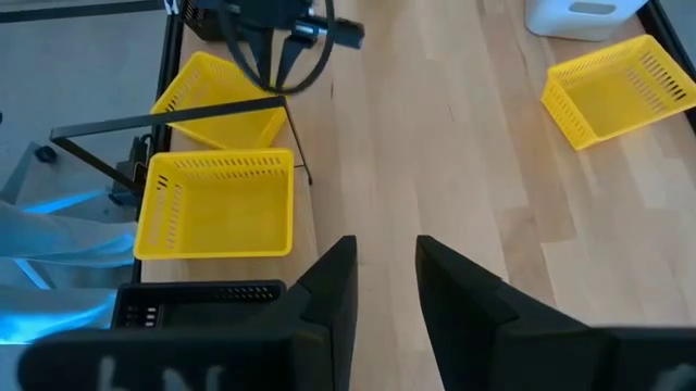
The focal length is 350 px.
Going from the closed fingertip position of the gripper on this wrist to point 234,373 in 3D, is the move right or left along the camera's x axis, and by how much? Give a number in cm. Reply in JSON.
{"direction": "left", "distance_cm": 2.2}

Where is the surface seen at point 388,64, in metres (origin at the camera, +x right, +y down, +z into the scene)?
(0.060, -0.194, 0.523)

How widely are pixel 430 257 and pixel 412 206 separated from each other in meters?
0.362

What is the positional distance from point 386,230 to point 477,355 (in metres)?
0.372

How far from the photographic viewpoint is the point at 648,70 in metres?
0.471

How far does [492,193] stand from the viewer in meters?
0.448

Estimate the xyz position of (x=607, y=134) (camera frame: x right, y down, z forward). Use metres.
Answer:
(0.345, -0.082, 0.465)

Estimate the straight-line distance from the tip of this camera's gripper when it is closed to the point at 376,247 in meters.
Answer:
0.323

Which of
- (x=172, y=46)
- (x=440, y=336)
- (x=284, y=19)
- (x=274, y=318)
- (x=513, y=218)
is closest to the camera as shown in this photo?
(x=274, y=318)

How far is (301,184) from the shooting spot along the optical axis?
452mm

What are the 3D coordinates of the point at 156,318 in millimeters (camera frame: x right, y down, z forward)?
(-192, 123, 350)

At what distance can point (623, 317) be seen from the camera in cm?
39.0

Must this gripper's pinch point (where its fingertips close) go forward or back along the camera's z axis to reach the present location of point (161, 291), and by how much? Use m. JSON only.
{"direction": "forward", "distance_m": 0.229}

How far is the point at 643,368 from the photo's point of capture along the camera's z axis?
3.5 cm

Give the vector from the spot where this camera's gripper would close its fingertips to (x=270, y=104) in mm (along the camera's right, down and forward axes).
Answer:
(-79, -97, 198)

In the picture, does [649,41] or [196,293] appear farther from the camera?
[649,41]

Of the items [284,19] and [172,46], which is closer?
[284,19]

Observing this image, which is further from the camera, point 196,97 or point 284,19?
point 196,97

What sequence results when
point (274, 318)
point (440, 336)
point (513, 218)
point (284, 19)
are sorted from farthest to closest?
1. point (513, 218)
2. point (284, 19)
3. point (440, 336)
4. point (274, 318)

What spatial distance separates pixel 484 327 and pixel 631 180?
0.514 meters

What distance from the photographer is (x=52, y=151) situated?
4.245ft

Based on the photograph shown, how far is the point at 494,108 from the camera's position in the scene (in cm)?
49.1

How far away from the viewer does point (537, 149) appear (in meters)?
0.467

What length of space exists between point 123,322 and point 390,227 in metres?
0.294

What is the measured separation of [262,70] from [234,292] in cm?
24.2

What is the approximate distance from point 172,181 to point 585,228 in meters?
0.494

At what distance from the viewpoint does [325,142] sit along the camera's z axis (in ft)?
1.574
